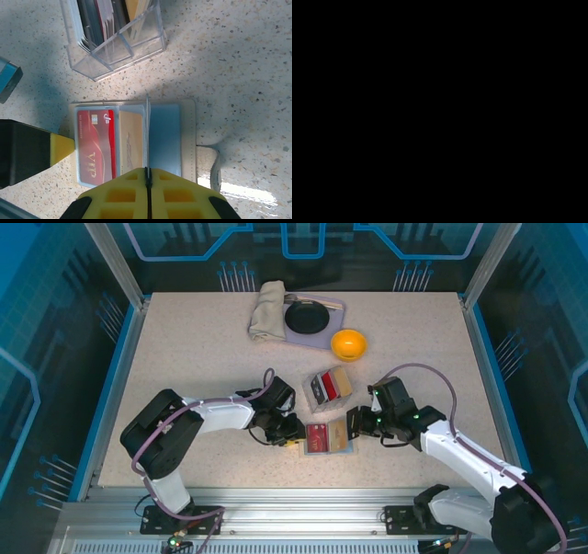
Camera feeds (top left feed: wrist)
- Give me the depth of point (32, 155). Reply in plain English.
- The camera's distance to point (32, 155) comes out to 177 mm.
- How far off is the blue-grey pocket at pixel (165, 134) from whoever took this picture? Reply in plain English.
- Looking through the camera, the blue-grey pocket at pixel (165, 134) is about 168 mm away.
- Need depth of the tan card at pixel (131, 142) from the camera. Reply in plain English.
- From where the picture was taken, the tan card at pixel (131, 142) is about 178 mm away.
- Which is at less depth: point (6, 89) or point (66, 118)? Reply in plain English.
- Point (6, 89) and point (66, 118) differ in depth, and the closer of them is point (6, 89).
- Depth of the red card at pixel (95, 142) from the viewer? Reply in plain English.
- The camera sees the red card at pixel (95, 142) at a depth of 200 mm.
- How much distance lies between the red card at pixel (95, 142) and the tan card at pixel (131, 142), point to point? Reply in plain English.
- The distance separating the red card at pixel (95, 142) and the tan card at pixel (131, 142) is roughly 47 mm.
